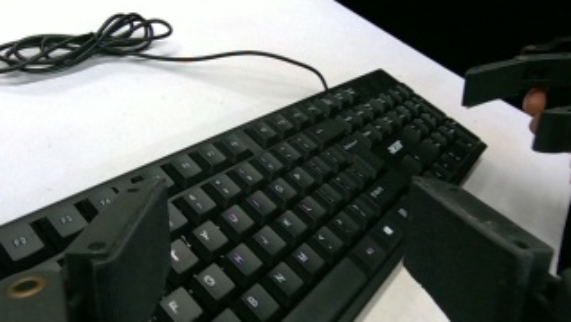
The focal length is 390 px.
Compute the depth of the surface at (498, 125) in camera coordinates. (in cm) 47.6
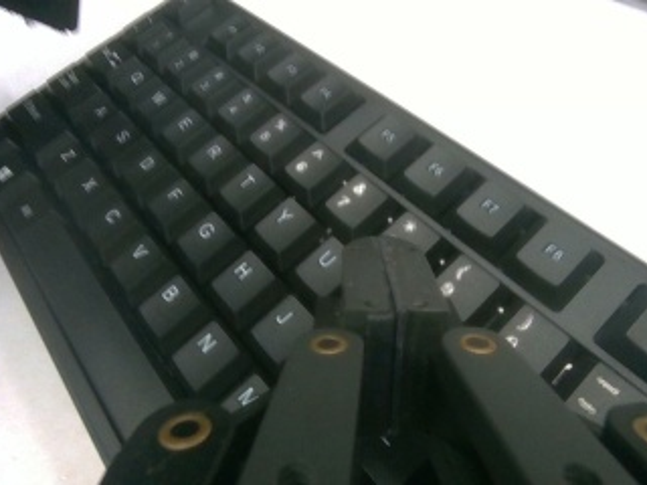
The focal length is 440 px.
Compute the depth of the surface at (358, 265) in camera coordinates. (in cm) 8.9
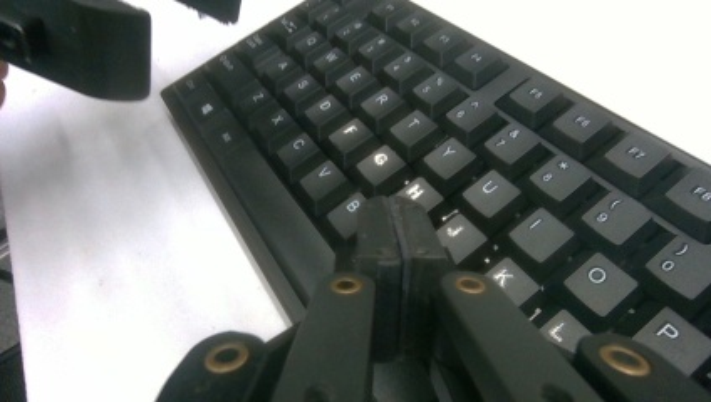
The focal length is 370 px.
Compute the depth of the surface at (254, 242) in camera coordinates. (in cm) 13.1
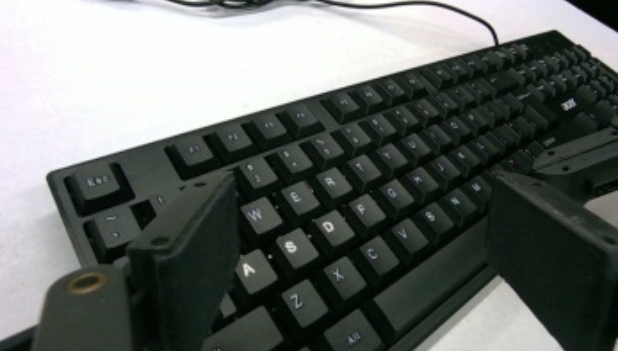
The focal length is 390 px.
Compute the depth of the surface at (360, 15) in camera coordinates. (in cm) 32.9
